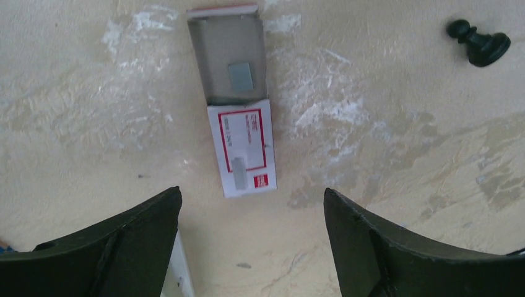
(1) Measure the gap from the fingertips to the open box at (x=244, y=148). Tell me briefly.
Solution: Looks like 0.038 meters.
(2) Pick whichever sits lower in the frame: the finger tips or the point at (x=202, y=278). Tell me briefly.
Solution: In the frame, the point at (x=202, y=278) appears lower than the finger tips.
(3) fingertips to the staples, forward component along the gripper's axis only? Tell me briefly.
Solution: I'd say 0.057 meters.
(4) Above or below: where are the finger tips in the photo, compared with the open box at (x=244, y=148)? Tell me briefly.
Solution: The finger tips appear below the open box at (x=244, y=148) in the photo.
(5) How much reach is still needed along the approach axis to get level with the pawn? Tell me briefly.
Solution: Around 0.072 meters to go.
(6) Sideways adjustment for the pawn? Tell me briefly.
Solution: Roughly 0.136 meters right.
